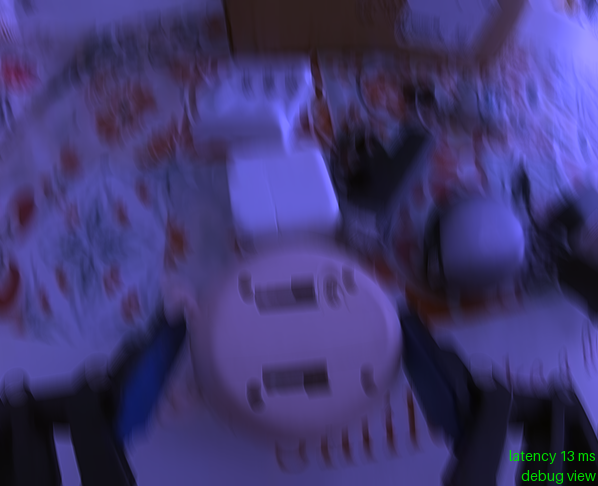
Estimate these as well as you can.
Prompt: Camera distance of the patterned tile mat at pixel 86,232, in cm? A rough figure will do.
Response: 15cm

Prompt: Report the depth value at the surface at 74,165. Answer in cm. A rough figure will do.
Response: 17cm

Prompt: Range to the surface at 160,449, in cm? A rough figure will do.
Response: 11cm

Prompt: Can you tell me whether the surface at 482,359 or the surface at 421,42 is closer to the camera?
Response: the surface at 482,359

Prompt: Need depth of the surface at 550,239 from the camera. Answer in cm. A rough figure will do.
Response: 14cm

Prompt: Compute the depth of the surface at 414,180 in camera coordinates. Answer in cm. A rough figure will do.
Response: 14cm

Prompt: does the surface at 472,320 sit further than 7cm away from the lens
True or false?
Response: true

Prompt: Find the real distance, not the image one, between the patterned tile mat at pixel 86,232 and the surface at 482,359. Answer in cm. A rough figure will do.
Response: 22cm

